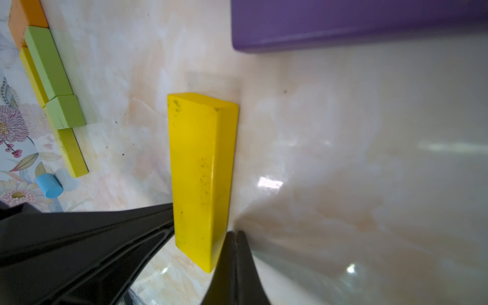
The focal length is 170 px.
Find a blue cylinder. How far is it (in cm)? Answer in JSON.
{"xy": [49, 184], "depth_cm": 38.0}
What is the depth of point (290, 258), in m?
0.081
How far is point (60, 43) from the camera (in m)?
0.164
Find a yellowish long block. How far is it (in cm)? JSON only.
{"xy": [71, 151], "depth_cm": 21.7}
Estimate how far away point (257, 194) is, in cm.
8.1
